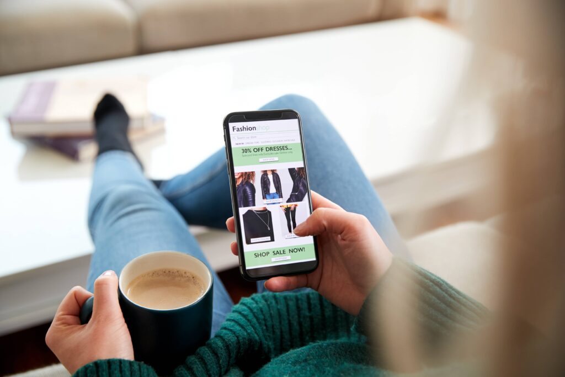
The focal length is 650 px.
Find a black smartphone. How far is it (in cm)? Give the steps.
Location: (269, 192)
Endpoints: (259, 111), (278, 274)
Size in pixels = √((278 − 259)² + (274 − 111)²) = 164 px
Real size ≈ 14.8 cm
Distance = focal length × real size / size in pixels = 650 × 14.8 / 164 = 58.7 cm
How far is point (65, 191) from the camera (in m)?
0.84
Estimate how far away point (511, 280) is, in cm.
28.5
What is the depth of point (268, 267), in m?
0.58
